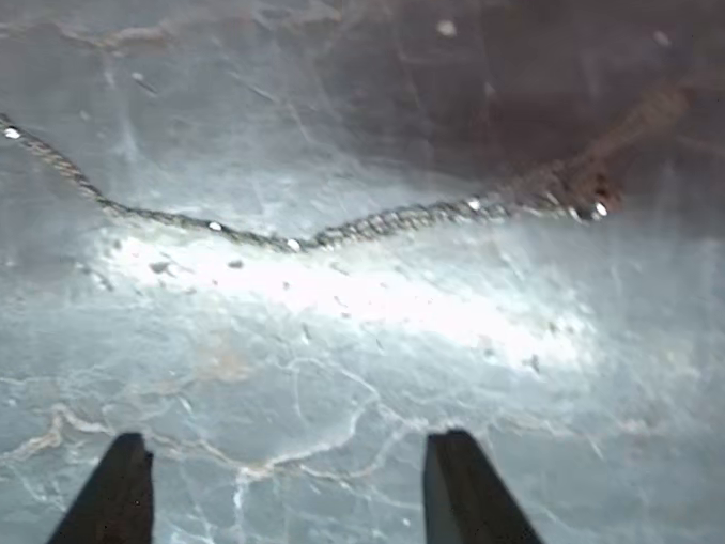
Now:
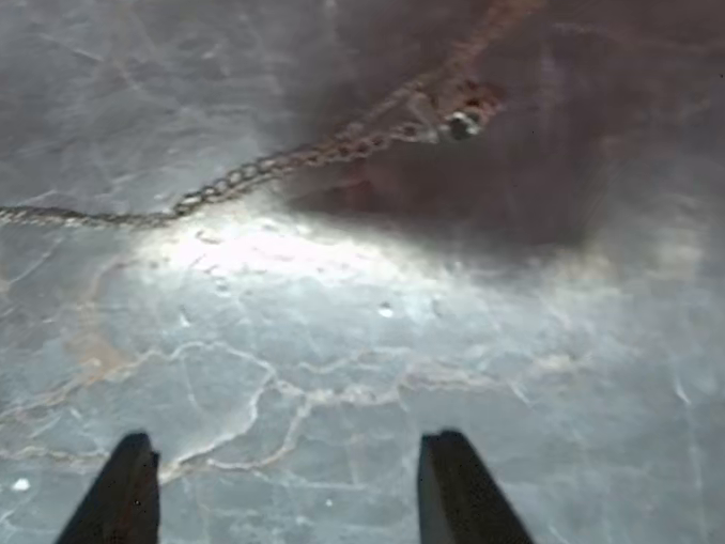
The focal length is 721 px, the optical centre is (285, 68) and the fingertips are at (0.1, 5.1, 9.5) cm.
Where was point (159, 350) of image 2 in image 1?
[276, 360]
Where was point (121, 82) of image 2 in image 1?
[290, 123]
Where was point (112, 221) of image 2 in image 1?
[257, 240]
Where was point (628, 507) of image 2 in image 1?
out of view
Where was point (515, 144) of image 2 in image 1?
[630, 233]
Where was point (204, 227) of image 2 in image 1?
[340, 258]
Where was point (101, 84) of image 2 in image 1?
[271, 122]
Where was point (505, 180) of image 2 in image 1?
[615, 261]
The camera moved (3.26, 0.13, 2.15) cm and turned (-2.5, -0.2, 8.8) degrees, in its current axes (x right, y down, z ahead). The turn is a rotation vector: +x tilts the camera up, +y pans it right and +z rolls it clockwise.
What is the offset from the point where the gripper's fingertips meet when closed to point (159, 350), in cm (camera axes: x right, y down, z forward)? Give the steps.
Match in image 1: (276, 360)
Lens distortion: small
Corrected for the turn = (276, 360) rotated by (2.5, 0.2, -8.8) degrees = (320, 322)
Shift in x = 320 - 159 = 161 px
Pixels from centre = 320 - 285 = 35 px
Depth = (focal length * move right - pixels from centre * move ahead) / shift = (721 * 3.26 - 35 * 2.15) / 161 = (2350.46 - 75.25) / 161 = 2275.21 / 161 = 14.1 cm
Right of the camera ~ -2.5 cm
Down from the camera ~ 5.1 cm
Offset = (right, down, depth) - fingertips = (-2.5, 5.1, 14.1) - (0.1, 5.1, 9.5) = (-2.6, 0.0, 4.6) cm
Between the fingers? no
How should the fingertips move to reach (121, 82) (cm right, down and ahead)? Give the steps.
Match in image 1: (290, 123)
Lens distortion: small
Corrected for the turn = (290, 123) rotated by (2.5, 0.2, -8.8) degrees = (298, 90)
Shift in x = 298 - 121 = 177 px
Pixels from centre = 298 - 285 = 13 px
Depth = (focal length * move right - pixels from centre * move ahead) / shift = (721 * 3.26 - 13 * 2.15) / 177 = (2350.46 - 27.95) / 177 = 2322.51 / 177 = 13.1 cm
Right of the camera = (x - centre x) * depth / focal length = (121 - 285) * 13.1 / 721 = -3.0 cm
Down from the camera = (y - centre y) * depth / focal length = (82 - 68) * 13.1 / 721 = 0.3 cm
Offset = (right, down, depth) - fingertips = (-3.0, 0.3, 13.1) - (0.1, 5.1, 9.5) = (-3.1, -4.8, 3.6) cm
Between the fingers? no
